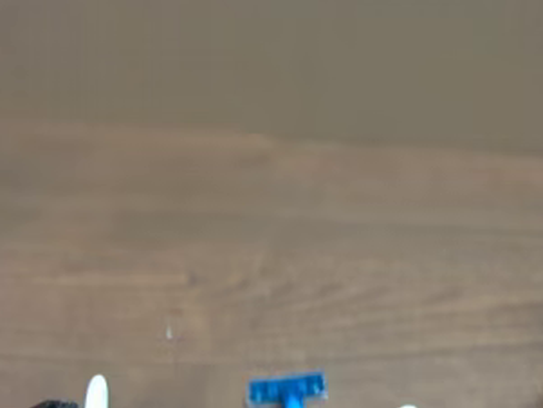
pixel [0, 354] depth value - 34.7cm
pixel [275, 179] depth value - 53.5cm
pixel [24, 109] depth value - 63.7cm
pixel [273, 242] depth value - 44.6cm
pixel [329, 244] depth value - 44.3cm
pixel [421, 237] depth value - 45.1cm
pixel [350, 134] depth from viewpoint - 60.9cm
